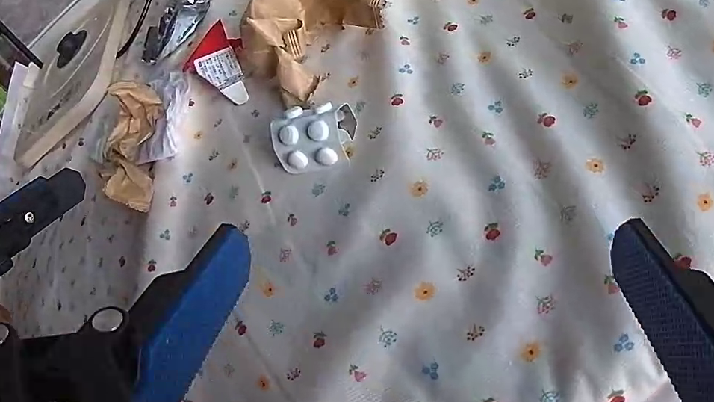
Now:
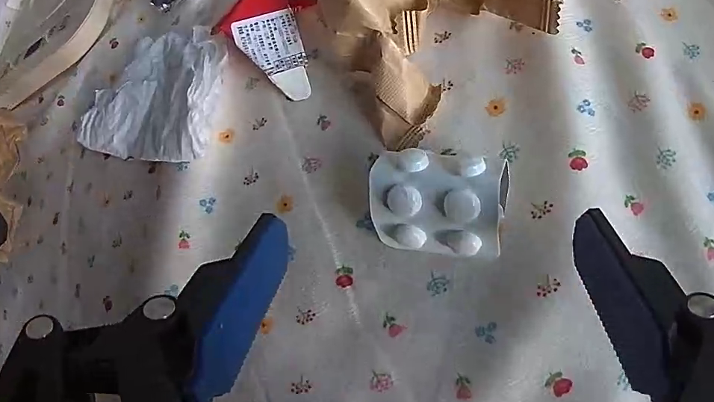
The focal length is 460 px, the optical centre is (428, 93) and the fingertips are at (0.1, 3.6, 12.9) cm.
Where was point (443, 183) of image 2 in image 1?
[307, 120]
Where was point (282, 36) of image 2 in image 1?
[227, 65]
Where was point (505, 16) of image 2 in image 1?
[360, 26]
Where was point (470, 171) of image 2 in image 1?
[321, 109]
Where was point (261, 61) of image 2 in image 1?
[215, 82]
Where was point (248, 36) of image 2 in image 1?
[205, 68]
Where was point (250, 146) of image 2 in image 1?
[212, 137]
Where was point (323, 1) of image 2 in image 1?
[243, 35]
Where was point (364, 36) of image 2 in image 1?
[269, 52]
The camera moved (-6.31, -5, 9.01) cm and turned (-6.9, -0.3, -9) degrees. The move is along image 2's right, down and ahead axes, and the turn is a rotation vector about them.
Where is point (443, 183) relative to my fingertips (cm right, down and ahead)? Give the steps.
In image 1: (307, 120)
Lens distortion: small
Without the rotation = (307, 120) rotated by (6.9, 0.3, 9) degrees = (311, 46)
Parallax in y = 46 - 183 = -137 px
Pixels from centre = 46 - 93 = -47 px
Depth = (focal length * move down - pixels from centre * move ahead) / parallax = (460 * (-5) - (-47) * 9.01) / (-137) = (-2300 - (-423.47)) / (-137) = -1876.53 / (-137) = 13.7 cm
Right of the camera = (x - centre x) * depth / focal length = (443 - 428) * 13.7 / 460 = 0.4 cm
Down from the camera = (y - centre y) * depth / focal length = (183 - 93) * 13.7 / 460 = 2.7 cm
From the fingertips = (right, down, depth) - fingertips = (0.4, 2.7, 13.7) - (0.1, 3.6, 12.9) = (0.3, -0.9, 0.8) cm
Is that point where the fingertips would close? maybe
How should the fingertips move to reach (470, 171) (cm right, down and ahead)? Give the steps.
In image 1: (321, 109)
Lens distortion: small
Without the rotation = (321, 109) rotated by (6.9, 0.3, 9) degrees = (326, 37)
Parallax in x = 326 - 470 = -144 px
Pixels from centre = 326 - 428 = -102 px
Depth = (focal length * move right - pixels from centre * move ahead) / parallax = (460 * (-6.31) - (-102) * 9.01) / (-144) = (-2902.6 - (-919.02)) / (-144) = -1983.58 / (-144) = 13.8 cm
Right of the camera = (x - centre x) * depth / focal length = (470 - 428) * 13.8 / 460 = 1.3 cm
Down from the camera = (y - centre y) * depth / focal length = (171 - 93) * 13.8 / 460 = 2.3 cm
From the fingertips = (right, down, depth) - fingertips = (1.3, 2.3, 13.8) - (0.1, 3.6, 12.9) = (1.2, -1.3, 0.9) cm
Is that point where the fingertips would close? maybe
